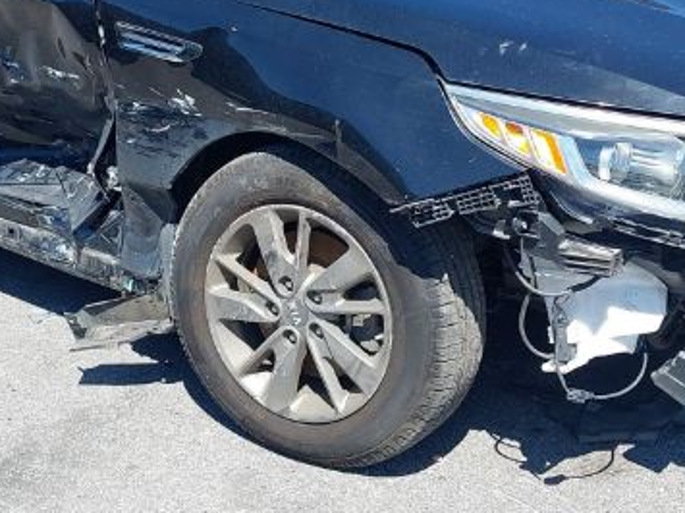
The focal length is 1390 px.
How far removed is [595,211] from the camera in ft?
9.24

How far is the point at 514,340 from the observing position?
3964mm

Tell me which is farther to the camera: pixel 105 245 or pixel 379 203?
pixel 105 245

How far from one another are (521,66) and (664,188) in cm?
38

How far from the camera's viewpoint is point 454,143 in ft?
9.50

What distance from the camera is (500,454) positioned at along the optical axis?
139 inches

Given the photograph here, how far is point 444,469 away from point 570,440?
341 millimetres

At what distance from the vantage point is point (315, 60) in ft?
10.1

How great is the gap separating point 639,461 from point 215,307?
111 centimetres

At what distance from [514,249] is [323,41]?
62cm

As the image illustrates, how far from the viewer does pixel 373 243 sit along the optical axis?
3.10m

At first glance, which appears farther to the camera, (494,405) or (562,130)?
(494,405)

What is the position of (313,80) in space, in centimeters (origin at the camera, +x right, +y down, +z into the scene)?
(-6, -39, 306)

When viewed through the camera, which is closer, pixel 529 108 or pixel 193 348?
pixel 529 108

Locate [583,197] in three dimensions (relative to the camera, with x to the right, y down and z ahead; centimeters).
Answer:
(48, -12, 282)

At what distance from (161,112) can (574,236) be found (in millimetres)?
1088

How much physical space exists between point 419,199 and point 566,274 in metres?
0.34

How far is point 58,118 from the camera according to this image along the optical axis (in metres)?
3.67

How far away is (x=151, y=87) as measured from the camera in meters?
3.37

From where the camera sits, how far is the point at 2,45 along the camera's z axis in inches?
146

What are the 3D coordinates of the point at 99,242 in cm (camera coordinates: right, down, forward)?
(-65, -4, 370)
